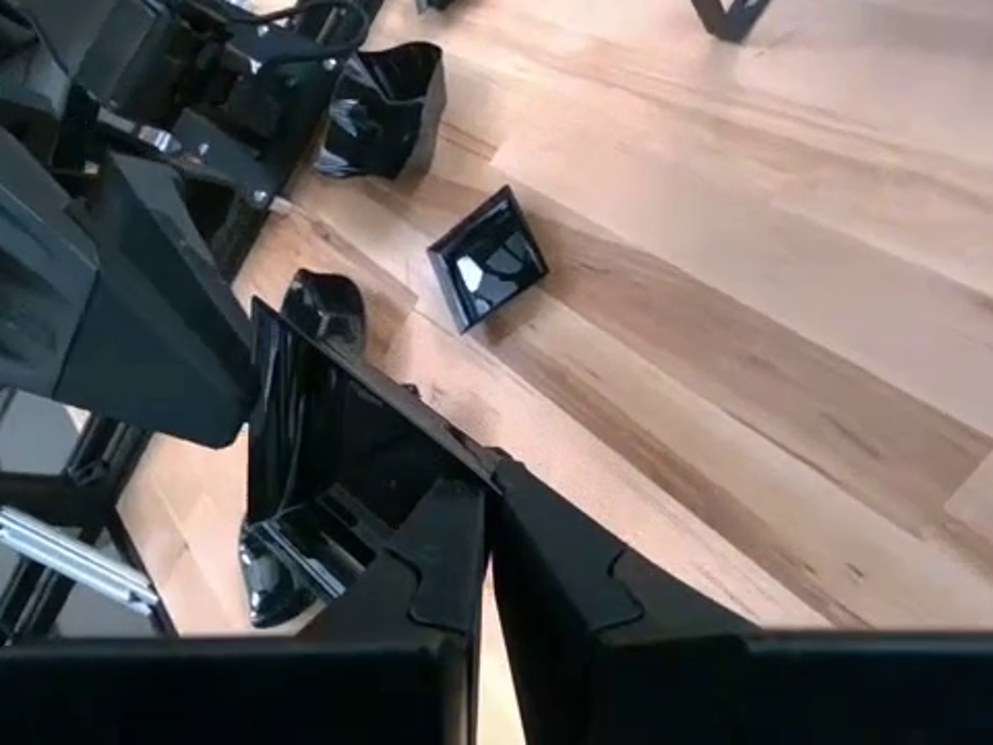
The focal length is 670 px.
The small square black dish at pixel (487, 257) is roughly 0.060m across.
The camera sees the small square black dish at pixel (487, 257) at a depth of 0.374m.
